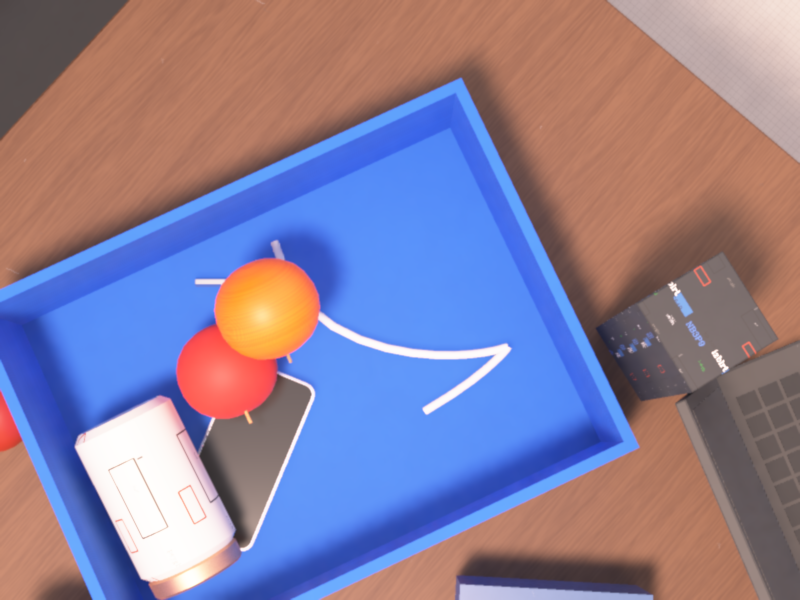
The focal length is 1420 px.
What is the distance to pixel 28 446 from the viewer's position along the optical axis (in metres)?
1.02

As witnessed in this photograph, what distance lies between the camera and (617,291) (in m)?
1.16

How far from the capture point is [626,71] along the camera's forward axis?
3.848 ft

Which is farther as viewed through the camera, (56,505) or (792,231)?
(792,231)

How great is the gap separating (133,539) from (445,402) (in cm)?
26.7

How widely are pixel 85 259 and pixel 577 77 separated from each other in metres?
0.43

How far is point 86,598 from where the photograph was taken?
3.706 feet

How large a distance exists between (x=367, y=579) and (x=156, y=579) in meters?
0.17

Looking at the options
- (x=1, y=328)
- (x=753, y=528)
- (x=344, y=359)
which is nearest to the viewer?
(x=753, y=528)

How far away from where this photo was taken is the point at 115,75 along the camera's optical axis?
1.17 metres

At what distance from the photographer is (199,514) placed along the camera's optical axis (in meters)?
1.05

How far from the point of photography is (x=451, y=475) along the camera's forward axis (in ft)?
3.73

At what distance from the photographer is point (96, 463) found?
1051 mm

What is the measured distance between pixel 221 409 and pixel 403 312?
17.3 cm

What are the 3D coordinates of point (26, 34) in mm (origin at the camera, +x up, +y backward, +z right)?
(225, -1203, -317)

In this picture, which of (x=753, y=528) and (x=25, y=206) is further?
(x=25, y=206)

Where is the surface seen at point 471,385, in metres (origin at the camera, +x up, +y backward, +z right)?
(-0.069, -1.141, 0.057)
